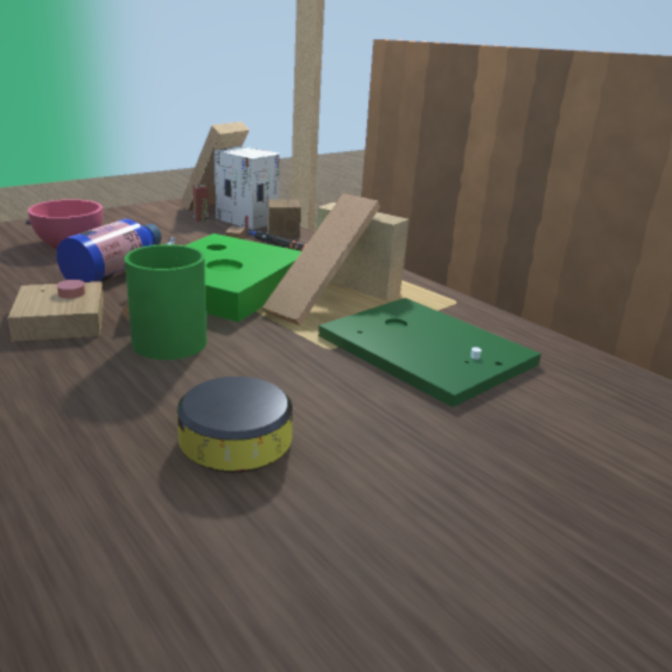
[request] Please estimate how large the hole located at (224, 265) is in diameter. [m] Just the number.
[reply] 0.042
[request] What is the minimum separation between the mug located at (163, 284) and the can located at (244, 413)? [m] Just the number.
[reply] 0.103
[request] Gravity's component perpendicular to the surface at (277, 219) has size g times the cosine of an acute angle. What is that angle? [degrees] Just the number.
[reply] 90
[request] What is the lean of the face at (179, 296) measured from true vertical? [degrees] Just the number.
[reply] 0
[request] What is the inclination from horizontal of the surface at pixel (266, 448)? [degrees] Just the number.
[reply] 90
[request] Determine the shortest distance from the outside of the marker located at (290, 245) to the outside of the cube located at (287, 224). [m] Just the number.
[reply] 0.008
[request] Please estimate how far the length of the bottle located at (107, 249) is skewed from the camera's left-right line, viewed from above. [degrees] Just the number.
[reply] 64
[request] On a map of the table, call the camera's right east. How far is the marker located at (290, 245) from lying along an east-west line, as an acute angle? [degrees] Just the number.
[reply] 38
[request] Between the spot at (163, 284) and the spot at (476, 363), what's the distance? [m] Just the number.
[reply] 0.291
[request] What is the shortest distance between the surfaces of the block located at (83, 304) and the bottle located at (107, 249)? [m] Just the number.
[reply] 0.029
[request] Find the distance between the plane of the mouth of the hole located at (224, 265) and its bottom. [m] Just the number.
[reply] 0.007
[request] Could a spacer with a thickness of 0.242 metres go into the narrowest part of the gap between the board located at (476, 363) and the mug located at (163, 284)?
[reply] no
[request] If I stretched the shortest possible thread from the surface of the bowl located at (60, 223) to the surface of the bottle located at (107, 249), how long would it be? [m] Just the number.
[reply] 0.050
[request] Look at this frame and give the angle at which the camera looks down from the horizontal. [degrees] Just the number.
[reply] 25
